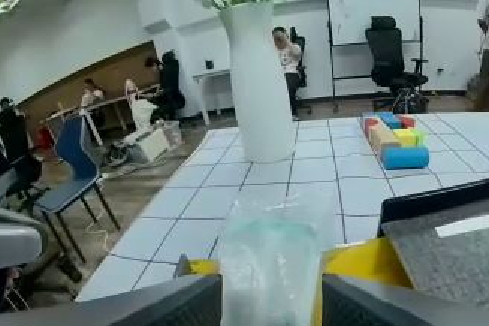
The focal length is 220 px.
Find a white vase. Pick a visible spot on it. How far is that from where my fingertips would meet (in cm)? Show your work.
Where the fingertips would meet: pixel (257, 269), depth: about 10.7 cm
White vase: pixel (262, 105), depth: about 32.2 cm
Ahead = object depth - fingertip depth = 32.2 - 10.7 = 21.5 cm
Right of the fingertips: about -0.6 cm
Down from the fingertips: about -13.7 cm
Total distance = sqrt(ahead^2 + right^2 + down^2) = sqrt(21.5^2 + (-0.6)^2 + (-13.7)^2) = 25.5 cm
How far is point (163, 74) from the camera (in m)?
2.891
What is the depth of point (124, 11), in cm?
284.2
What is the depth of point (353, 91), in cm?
308.6
